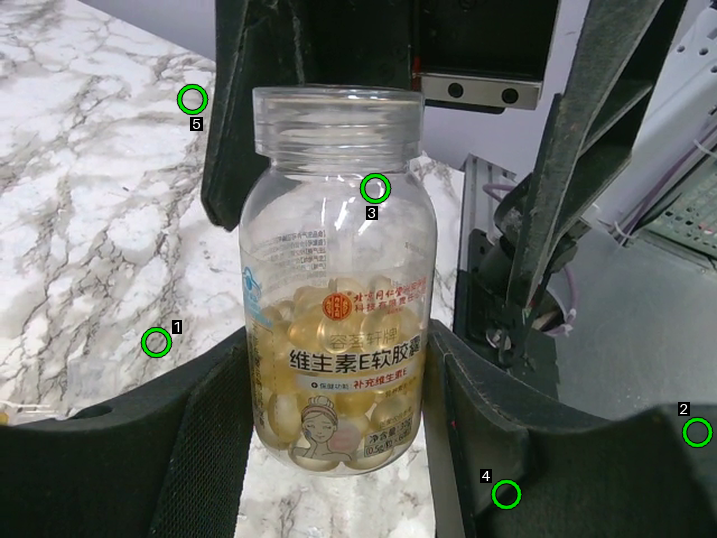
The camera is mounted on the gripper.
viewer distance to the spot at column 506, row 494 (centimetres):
6.3
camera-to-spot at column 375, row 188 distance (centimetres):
9.3
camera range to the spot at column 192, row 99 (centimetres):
59.9
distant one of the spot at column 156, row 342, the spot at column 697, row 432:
spot at column 156, row 342
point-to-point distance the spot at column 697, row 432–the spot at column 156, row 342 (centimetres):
37.1
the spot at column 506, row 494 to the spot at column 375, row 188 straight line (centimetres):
6.1
